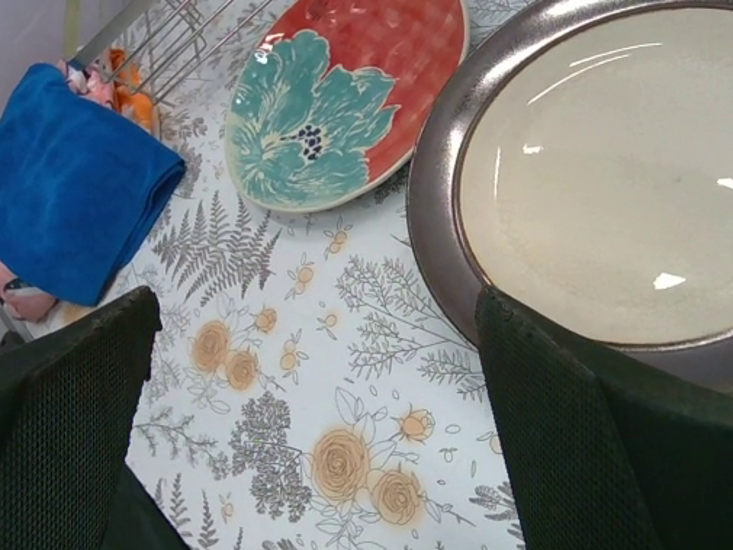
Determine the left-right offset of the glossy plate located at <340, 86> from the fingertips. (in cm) 1.6 centimeters right.
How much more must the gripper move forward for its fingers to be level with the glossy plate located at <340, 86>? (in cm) Approx. 28.3 centimeters.
